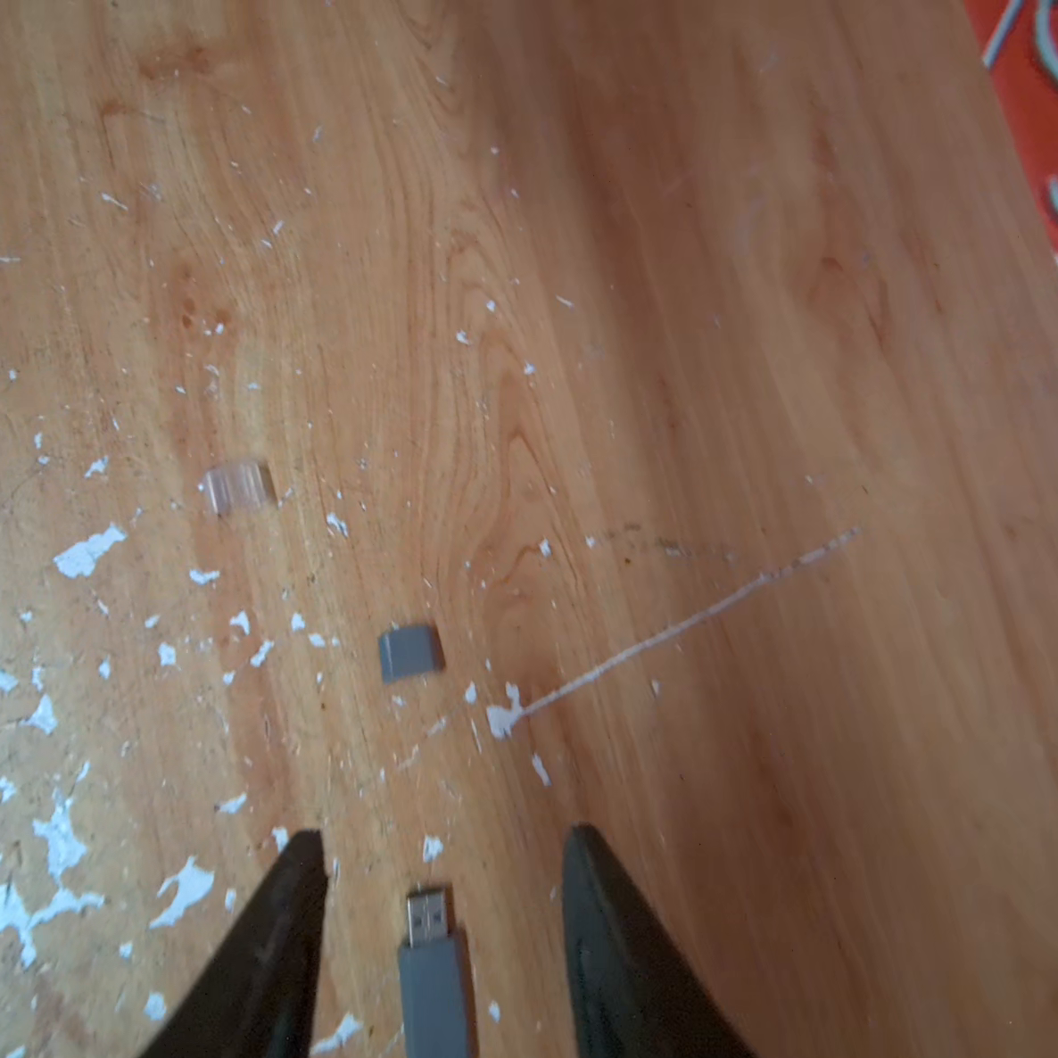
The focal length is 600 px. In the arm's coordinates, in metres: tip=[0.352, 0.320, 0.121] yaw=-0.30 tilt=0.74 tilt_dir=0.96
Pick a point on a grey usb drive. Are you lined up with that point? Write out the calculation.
Grey usb drive: pixel (431, 964)
Spot straight below the gripper: (364, 769)
Error right in the picture ~ 0.023 m
Error up in the picture ~ -0.055 m
Picture right, in the arm's axes = (cos(yaw), sin(yaw)) = (cos(-0.30), sin(-0.30)) = (0.955, -0.296)
Picture up, in the arm's axes = (-sin(yaw), cos(yaw)) = (0.296, 0.955)
Move = error right * picture right + error up * picture up = 0.023 * (0.955, -0.296) + (-0.055) * (0.296, 0.955) = (0.006, -0.059) m
Goal = tip + move = (0.352, 0.320) + (0.006, -0.059) = (0.358, 0.261) m
Length of the move = sqrt(0.006**2 + (-0.059)**2) = 0.059 m
Lined up (within 0.02 m)? 0.059 >= 0.02, so no
